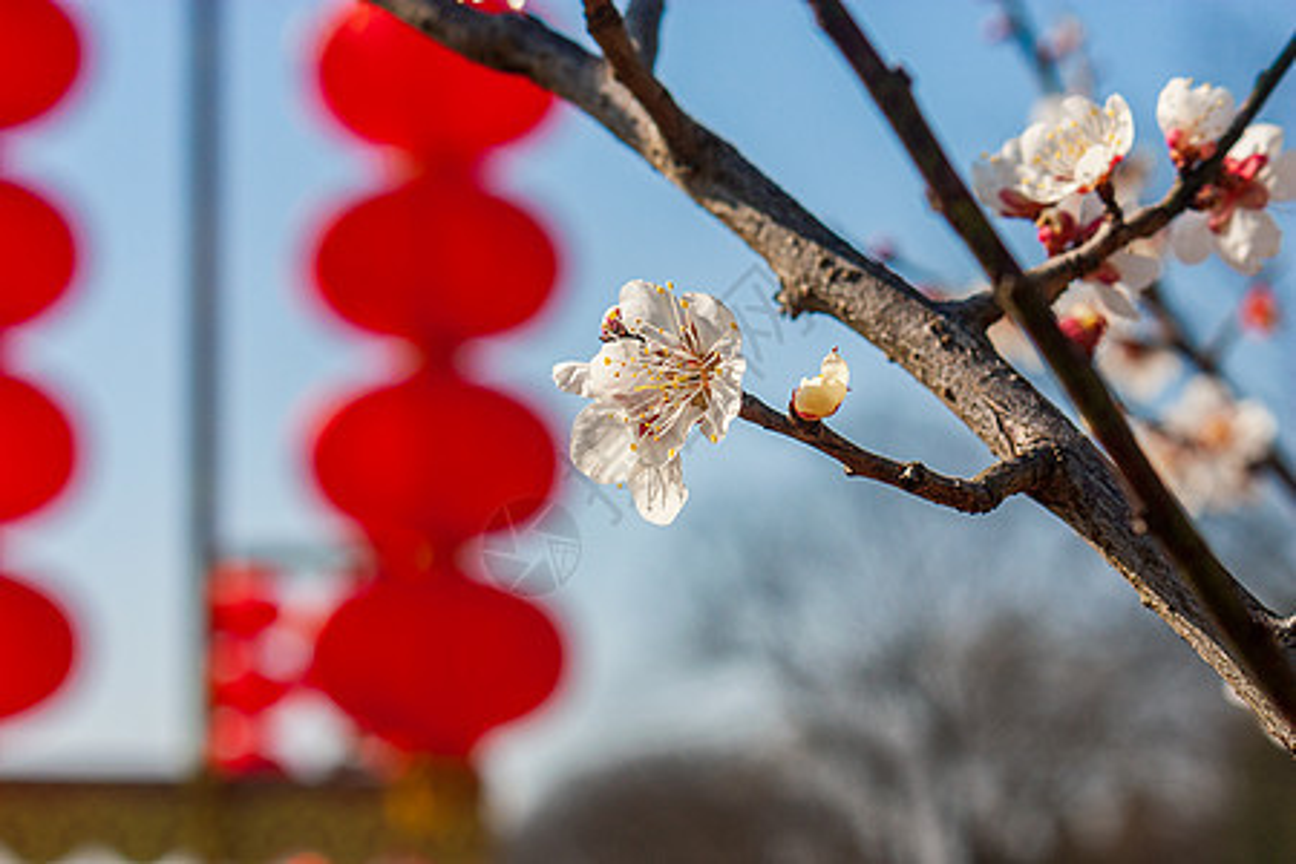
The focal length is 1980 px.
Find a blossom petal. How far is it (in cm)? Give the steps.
Location: (603, 444)
Edges: (588, 407), (617, 482)
Span in pixels = sqrt((617 - 588)^2 + (482 - 407)^2) = 80 px
Real span: about 1.1 cm
Distance from the camera = focal length * real span / span in pixels = 1980 * 1.1 / 80 = 27.2 cm
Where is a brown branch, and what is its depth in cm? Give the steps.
Location: (911, 470)
Edges: (741, 416), (1041, 488)
Span in pixels = sqrt((1041 - 741)^2 + (488 - 416)^2) = 309 px
Real span: about 3.6 cm
Distance from the camera = focal length * real span / span in pixels = 1980 * 3.6 / 309 = 23.1 cm
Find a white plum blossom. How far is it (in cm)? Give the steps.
Location: (655, 393)
Edges: (623, 482), (689, 295)
Span in pixels = sqrt((689 - 623)^2 + (482 - 295)^2) = 198 px
Real span: about 2.6 cm
Distance from the camera = focal length * real span / span in pixels = 1980 * 2.6 / 198 = 26.0 cm
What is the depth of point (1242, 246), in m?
0.322
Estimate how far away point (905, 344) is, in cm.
26.3
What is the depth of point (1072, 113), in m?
0.318
